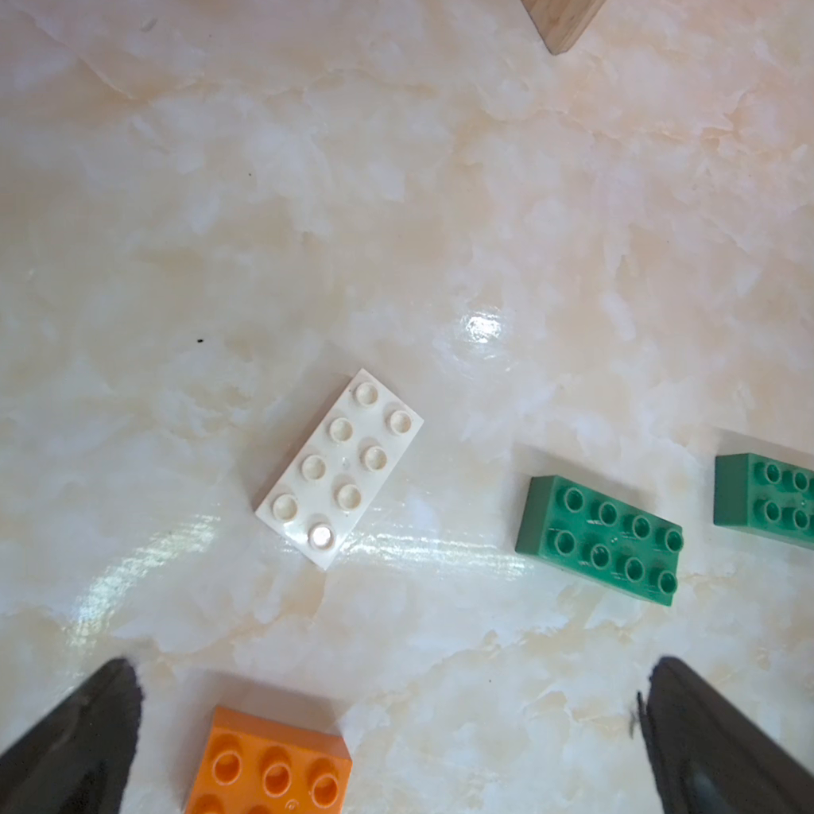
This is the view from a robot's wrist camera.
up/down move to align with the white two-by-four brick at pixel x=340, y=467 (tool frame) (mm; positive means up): -27
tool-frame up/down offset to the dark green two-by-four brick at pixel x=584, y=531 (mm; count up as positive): -61
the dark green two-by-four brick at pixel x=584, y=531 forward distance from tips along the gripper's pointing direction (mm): 105
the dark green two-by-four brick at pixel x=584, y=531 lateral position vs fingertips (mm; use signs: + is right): 76
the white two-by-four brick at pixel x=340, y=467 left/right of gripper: left
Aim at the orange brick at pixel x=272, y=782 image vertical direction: down
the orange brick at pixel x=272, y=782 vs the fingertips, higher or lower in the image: lower
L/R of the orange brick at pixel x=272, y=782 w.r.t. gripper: left
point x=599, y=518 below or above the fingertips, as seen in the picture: above
